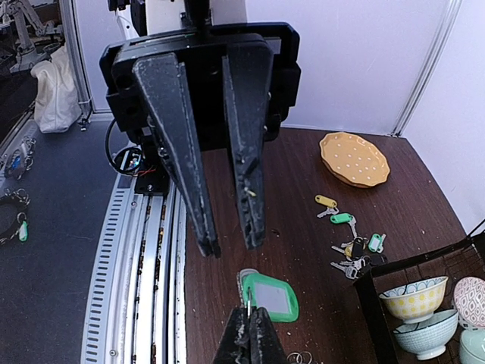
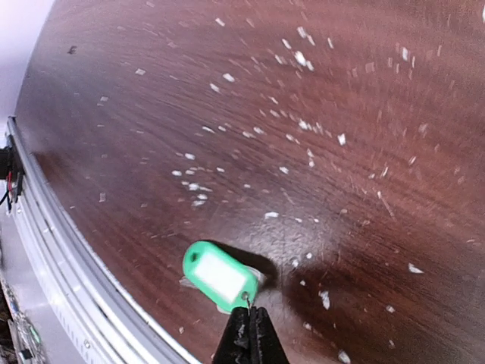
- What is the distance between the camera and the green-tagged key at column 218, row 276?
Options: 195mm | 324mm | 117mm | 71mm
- 117mm
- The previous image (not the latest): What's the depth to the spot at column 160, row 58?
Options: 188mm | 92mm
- 92mm
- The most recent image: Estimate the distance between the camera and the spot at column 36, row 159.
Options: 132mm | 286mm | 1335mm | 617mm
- 286mm
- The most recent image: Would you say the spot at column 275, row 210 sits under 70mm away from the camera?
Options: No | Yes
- No
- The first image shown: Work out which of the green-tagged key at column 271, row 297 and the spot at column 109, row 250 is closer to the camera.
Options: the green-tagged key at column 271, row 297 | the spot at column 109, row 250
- the green-tagged key at column 271, row 297
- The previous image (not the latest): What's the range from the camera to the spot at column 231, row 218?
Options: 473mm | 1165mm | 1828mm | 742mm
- 473mm
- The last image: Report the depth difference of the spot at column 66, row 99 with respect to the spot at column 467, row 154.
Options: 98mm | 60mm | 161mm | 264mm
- 161mm
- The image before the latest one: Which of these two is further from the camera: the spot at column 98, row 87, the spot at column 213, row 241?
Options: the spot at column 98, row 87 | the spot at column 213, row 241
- the spot at column 98, row 87
